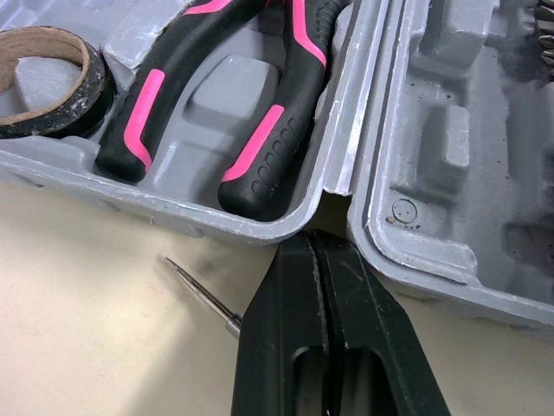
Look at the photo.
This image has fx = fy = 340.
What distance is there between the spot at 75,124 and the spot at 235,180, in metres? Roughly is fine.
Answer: ~0.05 m.
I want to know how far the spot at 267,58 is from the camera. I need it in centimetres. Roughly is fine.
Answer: ~12 cm.
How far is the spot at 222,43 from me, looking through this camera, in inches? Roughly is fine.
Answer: ~5 in.
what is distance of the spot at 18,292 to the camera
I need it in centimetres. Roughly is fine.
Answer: ~9 cm.
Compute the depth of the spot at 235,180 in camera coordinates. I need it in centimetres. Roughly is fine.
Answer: ~8 cm.
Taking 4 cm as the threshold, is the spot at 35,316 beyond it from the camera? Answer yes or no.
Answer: Yes.
